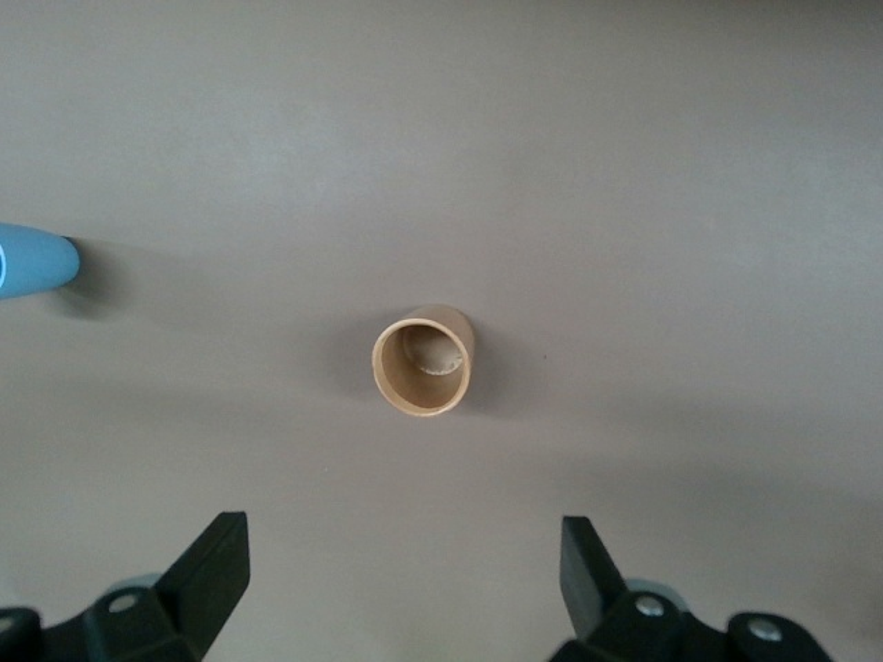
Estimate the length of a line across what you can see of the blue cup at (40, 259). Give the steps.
Physical size ~ 6.3 cm
Endpoints: (40, 231), (40, 291)
Apparent size = 291 - 231 = 60 px
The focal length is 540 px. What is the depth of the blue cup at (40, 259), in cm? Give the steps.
Distance from the camera = focal length * physical size / apparent size = 540 * 6.3 / 60 = 56.7 cm
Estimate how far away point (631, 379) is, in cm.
54.6
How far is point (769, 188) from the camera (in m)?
0.505
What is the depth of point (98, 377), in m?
0.599
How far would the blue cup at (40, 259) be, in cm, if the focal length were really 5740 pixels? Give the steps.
Distance from the camera = focal length * physical size / apparent size = 5740 * 6.3 / 60 = 602.7 cm
